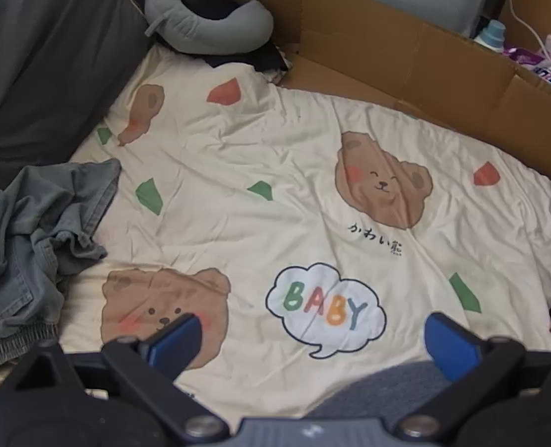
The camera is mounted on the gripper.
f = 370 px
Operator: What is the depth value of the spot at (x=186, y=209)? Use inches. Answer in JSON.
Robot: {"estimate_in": 24.8}
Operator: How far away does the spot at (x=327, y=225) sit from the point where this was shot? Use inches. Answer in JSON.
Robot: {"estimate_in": 24.1}
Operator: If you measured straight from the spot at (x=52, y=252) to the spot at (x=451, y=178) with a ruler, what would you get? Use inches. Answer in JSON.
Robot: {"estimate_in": 29.1}
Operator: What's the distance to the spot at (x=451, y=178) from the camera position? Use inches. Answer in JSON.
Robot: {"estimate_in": 26.0}
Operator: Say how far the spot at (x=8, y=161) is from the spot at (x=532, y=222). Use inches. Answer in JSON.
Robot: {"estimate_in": 41.0}
